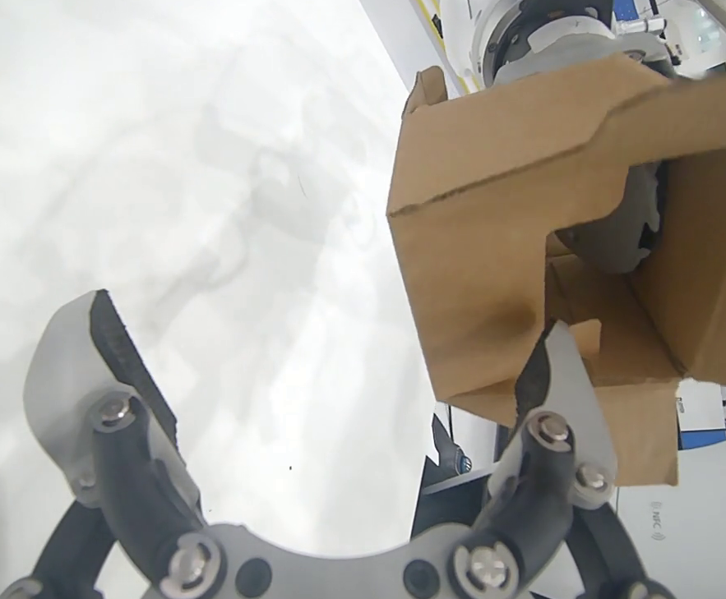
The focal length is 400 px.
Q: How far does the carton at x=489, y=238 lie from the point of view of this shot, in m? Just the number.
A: 0.100
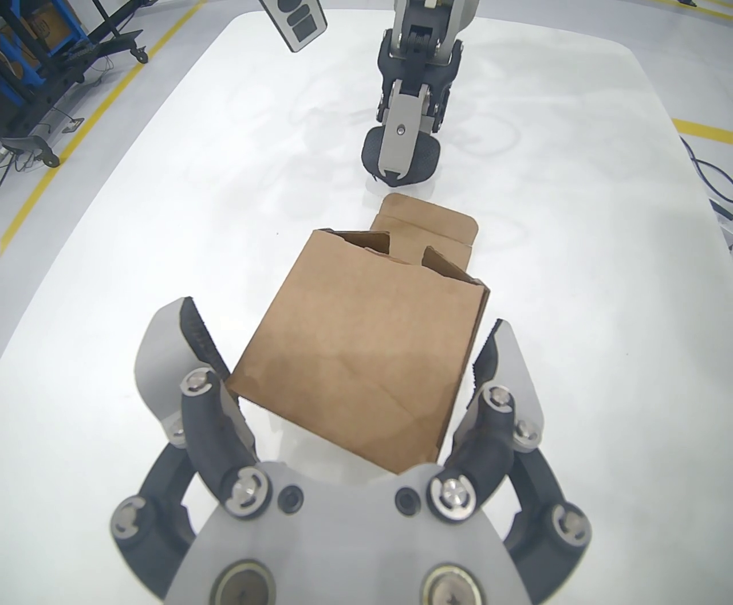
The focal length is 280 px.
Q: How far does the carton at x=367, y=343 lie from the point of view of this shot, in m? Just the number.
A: 0.103
